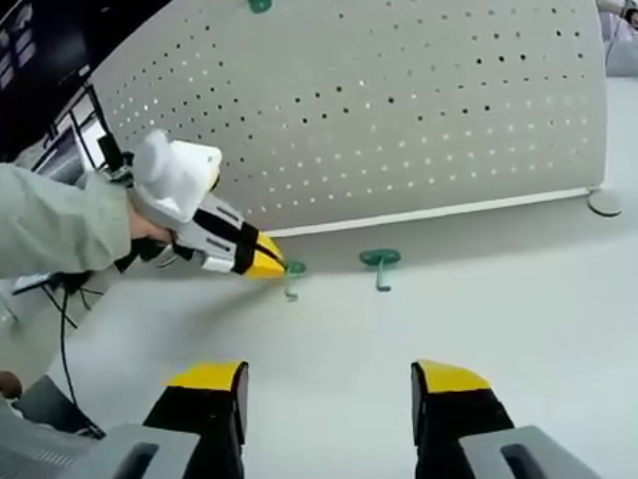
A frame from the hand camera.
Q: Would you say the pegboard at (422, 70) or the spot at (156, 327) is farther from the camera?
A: The spot at (156, 327)
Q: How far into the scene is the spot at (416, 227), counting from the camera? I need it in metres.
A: Around 0.357 meters
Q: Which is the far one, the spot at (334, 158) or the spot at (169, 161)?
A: The spot at (334, 158)
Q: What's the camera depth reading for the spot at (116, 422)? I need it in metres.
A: Around 0.235 meters
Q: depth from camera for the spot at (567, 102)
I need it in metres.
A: Around 0.226 meters
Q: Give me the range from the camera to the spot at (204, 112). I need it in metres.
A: Around 0.356 meters
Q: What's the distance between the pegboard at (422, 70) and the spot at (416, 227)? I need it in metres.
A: Around 0.183 meters
